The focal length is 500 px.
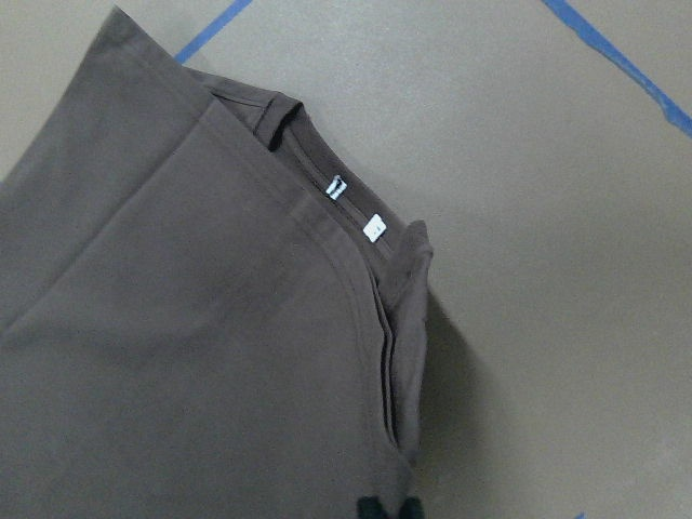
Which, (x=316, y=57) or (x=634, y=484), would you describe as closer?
(x=634, y=484)

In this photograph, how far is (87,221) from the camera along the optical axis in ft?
1.145

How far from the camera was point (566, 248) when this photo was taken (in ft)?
0.924

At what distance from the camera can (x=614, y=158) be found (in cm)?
28.2

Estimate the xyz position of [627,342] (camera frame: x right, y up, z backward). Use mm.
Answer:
(150, -45, -267)

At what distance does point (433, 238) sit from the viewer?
302 mm

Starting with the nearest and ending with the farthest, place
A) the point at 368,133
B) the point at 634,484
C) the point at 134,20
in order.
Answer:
the point at 634,484 → the point at 368,133 → the point at 134,20

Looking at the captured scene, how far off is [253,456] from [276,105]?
222mm

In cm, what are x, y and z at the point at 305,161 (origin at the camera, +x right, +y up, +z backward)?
(-2.7, 6.1, -31.9)

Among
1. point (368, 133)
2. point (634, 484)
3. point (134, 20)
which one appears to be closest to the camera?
point (634, 484)

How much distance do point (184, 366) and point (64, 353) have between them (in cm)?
9.9

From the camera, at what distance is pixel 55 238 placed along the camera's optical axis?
13.99 inches

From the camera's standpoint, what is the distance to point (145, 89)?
0.358m

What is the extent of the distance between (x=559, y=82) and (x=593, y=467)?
0.712 ft

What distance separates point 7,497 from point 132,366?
0.132 m

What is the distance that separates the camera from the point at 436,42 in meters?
0.321

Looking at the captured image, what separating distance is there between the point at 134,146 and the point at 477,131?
232mm

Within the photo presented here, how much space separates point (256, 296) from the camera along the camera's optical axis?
31.5 cm

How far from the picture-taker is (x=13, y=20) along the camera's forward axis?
1.380 ft

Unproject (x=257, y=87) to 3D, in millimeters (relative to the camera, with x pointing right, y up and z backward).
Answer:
(-62, 119, -349)

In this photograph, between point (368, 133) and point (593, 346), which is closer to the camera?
point (593, 346)

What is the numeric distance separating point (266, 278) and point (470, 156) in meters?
0.147

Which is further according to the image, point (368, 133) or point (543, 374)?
point (368, 133)
